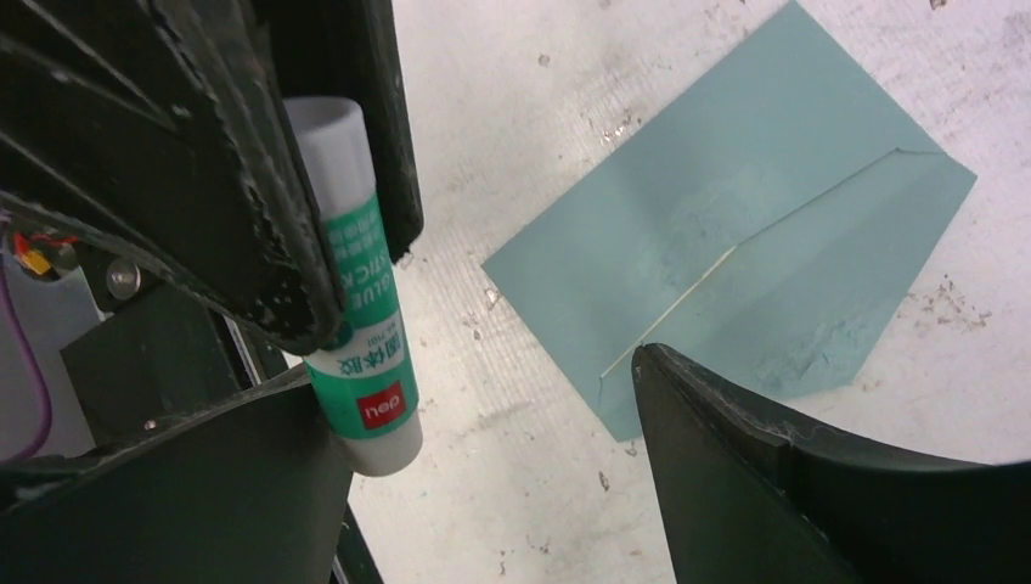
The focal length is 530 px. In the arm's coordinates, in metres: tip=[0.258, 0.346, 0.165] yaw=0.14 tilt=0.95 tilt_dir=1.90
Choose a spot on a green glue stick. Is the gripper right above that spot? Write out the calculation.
Green glue stick: pixel (359, 370)
Going straight down, the gripper lands at: (500, 355)
Gap right in the image ≈ -0.008 m
Gap up in the image ≈ 0.002 m
Image right, in the arm's axes = (cos(yaw), sin(yaw)) = (cos(0.14), sin(0.14)) = (0.990, 0.140)
Image up, in the arm's axes = (-sin(yaw), cos(yaw)) = (-0.140, 0.990)
Move = gap right × image right + gap up × image up = -0.008 × (0.990, 0.140) + 0.002 × (-0.140, 0.990) = (-0.008, 0.001) m
Goal = tip + move = (0.258, 0.346) + (-0.008, 0.001) = (0.250, 0.347) m
Length of the move = √((-0.008)² + 0.001²) = 0.008 m
Lined up (within 0.02 m)? 0.008 < 0.02, so yes
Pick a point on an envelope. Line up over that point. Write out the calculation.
Envelope: pixel (736, 246)
Going straight down, the gripper lands at: (500, 355)
Gap right in the image ≈ 0.086 m
Gap up in the image ≈ 0.049 m
Image right, in the arm's axes = (cos(yaw), sin(yaw)) = (cos(0.14), sin(0.14)) = (0.990, 0.140)
Image up, in the arm's axes = (-sin(yaw), cos(yaw)) = (-0.140, 0.990)
Move = gap right × image right + gap up × image up = 0.086 × (0.990, 0.140) + 0.049 × (-0.140, 0.990) = (0.078, 0.061) m
Goal = tip + move = (0.258, 0.346) + (0.078, 0.061) = (0.336, 0.407) m
Length of the move = √(0.078² + 0.061²) = 0.099 m
Lined up to begin with (within 0.02 m)? 0.099 ≥ 0.02, so no
